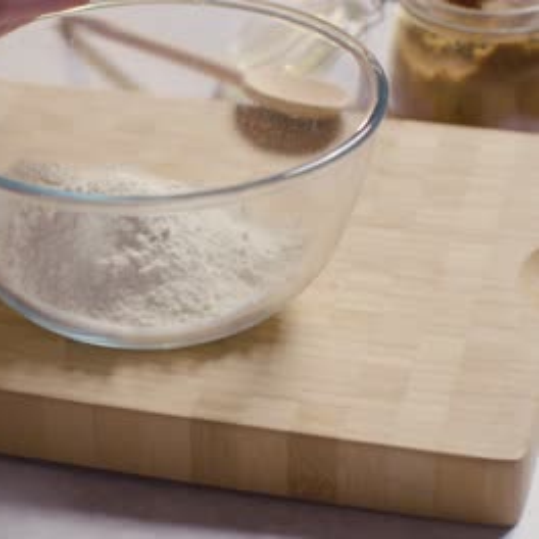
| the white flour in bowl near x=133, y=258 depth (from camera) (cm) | 115 |
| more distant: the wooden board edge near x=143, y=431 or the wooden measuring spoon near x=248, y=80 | wooden measuring spoon |
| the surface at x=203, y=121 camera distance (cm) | 133 |
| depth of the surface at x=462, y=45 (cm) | 132 |
